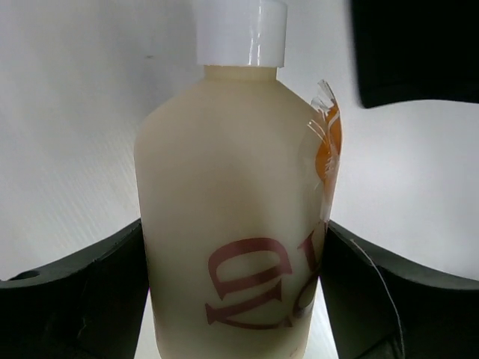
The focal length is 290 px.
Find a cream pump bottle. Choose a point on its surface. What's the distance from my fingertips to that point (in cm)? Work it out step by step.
Where the fingertips would meet: pixel (236, 220), depth ≈ 14.9 cm
Cream pump bottle: pixel (232, 187), depth ≈ 8.4 cm
Ahead = object depth - fingertip depth = 8.4 - 14.9 = -6.5 cm
Right of the fingertips ≈ 0.0 cm
Down from the fingertips ≈ -1.8 cm
Total distance = √(ahead² + right² + down²) = √((-6.5)² + 0.0² + (-1.8)²) = 6.7 cm
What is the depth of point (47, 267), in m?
0.082
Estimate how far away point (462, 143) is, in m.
0.243
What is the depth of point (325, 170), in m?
0.092
